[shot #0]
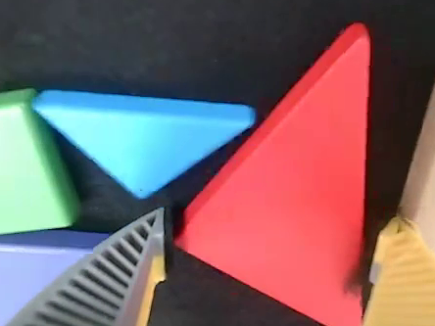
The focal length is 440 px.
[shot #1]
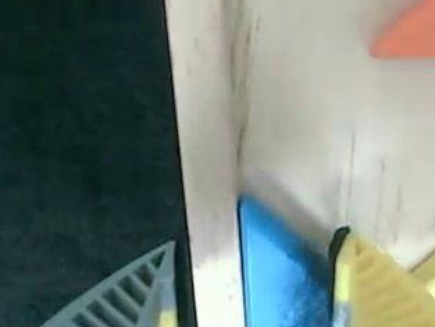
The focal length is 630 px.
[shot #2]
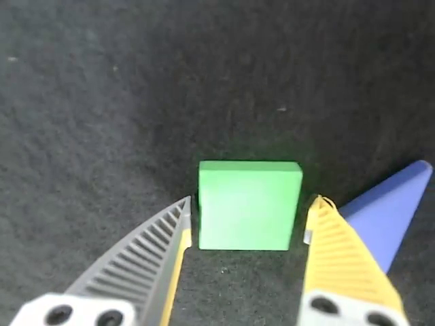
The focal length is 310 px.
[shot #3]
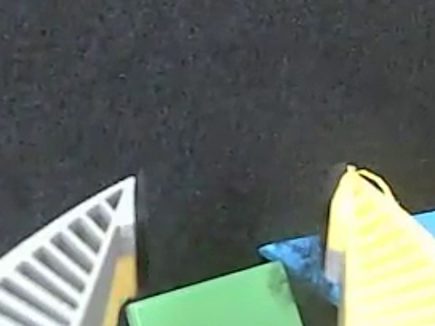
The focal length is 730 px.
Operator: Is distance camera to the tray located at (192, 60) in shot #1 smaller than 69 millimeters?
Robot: no
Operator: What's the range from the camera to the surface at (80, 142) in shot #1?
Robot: 133 millimeters
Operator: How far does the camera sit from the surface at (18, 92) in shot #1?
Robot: 129 millimeters
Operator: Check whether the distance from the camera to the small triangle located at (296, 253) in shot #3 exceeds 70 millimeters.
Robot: yes
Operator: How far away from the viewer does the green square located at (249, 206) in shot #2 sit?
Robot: 120 millimeters
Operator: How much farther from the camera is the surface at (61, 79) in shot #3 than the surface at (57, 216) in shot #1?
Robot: 31 millimeters
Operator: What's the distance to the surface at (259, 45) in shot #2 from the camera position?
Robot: 99 millimeters
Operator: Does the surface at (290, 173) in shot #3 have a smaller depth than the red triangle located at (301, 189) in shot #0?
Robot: no
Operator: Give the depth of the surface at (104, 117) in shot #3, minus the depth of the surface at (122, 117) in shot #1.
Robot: 43 millimeters
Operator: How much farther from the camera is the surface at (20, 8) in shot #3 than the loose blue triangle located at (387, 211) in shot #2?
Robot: 56 millimeters
